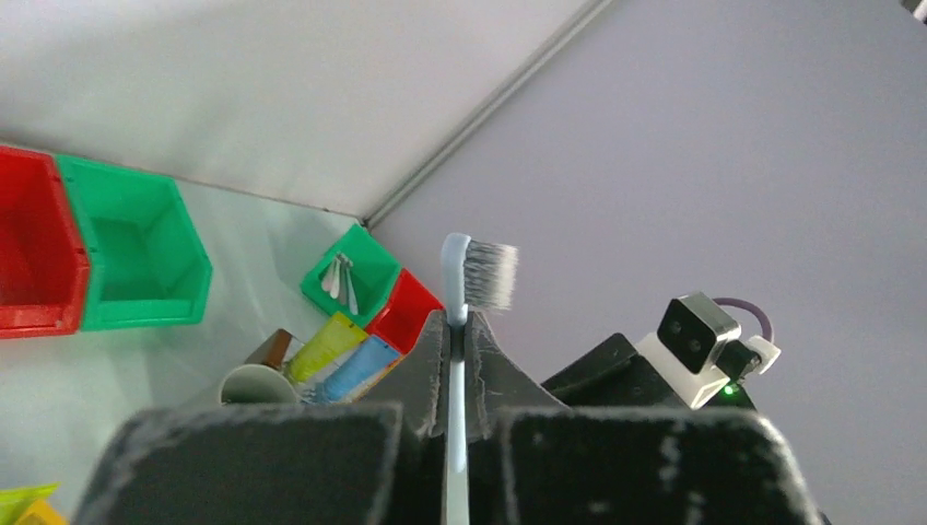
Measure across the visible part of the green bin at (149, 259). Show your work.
True span ~ 12.2 cm
Edges: (86, 245), (194, 229)
Apparent span = sqrt((194 - 86)**2 + (245 - 229)**2) = 109 px
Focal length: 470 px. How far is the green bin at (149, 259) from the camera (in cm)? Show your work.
Depth = focal length * true span / apparent span = 470 * 12.2 / 109 = 52.6 cm
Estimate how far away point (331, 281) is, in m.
0.787
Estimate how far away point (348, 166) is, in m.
0.917
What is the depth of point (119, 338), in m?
0.499
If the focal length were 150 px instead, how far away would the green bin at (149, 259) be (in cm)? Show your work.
Depth = focal length * true span / apparent span = 150 * 12.2 / 109 = 16.8 cm
